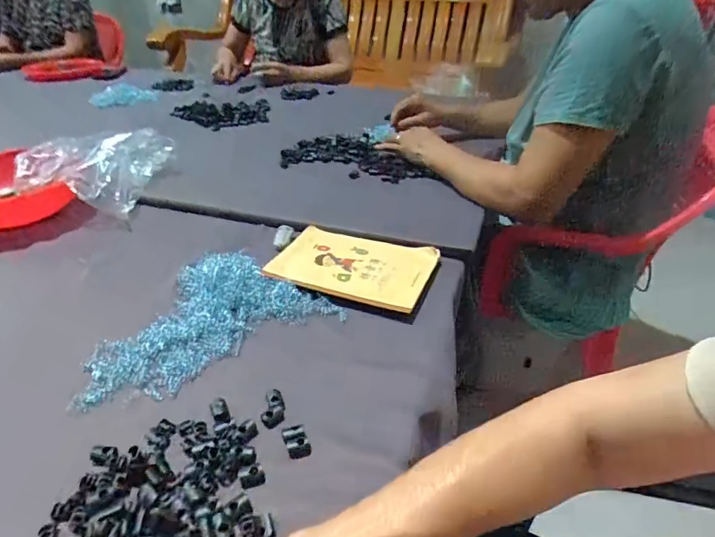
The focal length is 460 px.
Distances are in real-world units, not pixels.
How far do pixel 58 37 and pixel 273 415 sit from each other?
94.77 inches

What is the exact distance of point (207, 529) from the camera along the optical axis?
0.343m

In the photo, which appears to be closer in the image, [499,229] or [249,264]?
[249,264]

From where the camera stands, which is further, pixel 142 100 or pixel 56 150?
pixel 142 100

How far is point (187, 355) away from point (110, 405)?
85mm

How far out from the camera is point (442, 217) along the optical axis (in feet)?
4.589

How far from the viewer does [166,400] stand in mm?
460

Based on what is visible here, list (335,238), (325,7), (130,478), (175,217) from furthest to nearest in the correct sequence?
(325,7)
(175,217)
(335,238)
(130,478)

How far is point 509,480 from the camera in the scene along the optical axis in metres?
0.302

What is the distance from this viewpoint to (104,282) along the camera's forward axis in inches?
30.81

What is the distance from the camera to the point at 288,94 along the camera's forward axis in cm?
140.6

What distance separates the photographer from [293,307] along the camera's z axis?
571 mm

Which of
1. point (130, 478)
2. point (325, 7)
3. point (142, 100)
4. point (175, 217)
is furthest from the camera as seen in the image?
point (325, 7)

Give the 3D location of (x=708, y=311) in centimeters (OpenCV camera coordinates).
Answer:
(138.5, 16.8, 181.4)

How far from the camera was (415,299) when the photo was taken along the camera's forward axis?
1.853 ft

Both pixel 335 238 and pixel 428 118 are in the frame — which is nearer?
pixel 335 238

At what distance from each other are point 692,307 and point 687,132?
1.337 metres

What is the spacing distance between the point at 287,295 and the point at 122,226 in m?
0.385

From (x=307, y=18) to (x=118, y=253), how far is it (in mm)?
1160

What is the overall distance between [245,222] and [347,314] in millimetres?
301

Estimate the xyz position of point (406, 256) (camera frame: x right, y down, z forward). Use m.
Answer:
(0.069, -0.016, 0.646)

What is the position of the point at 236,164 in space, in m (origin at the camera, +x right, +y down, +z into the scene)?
(-0.368, -0.315, 1.393)

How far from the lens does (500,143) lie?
42.97 inches
